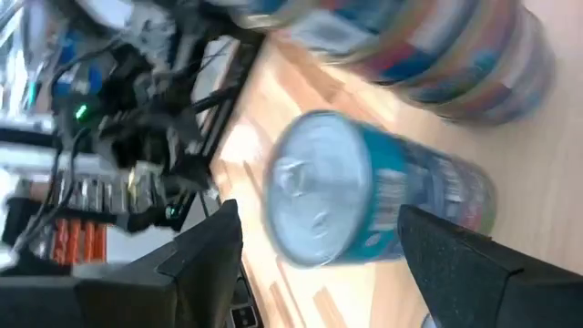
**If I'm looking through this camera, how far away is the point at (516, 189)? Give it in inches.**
8.5 inches.

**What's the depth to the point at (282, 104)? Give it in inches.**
22.5 inches.

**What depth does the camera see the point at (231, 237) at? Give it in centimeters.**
9.7 centimeters.

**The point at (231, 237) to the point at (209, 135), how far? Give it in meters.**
0.740 meters.

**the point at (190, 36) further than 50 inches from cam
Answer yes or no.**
No.

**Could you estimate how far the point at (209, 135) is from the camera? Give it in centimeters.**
79.8 centimeters.

